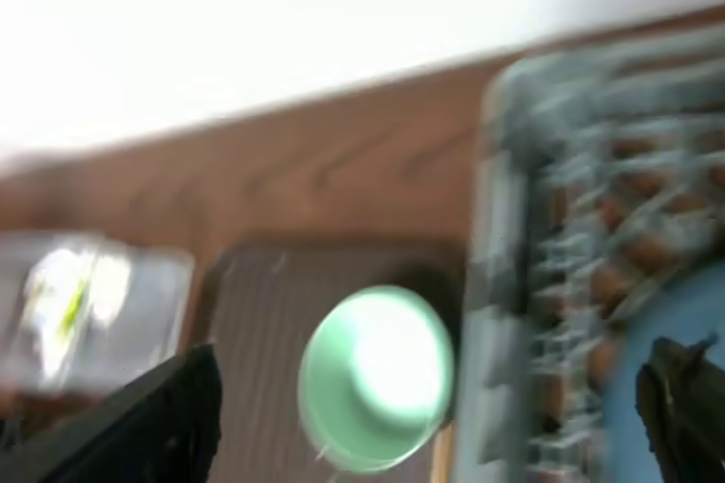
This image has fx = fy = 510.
- Is the gripper to the left of the green bowl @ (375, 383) in the image?
A) No B) Yes
- A
- How far forward must the end effector still travel before its fingertips draw even with the green bowl?
A) 11.4 cm B) 24.4 cm C) 52.3 cm D) 5.3 cm
- B
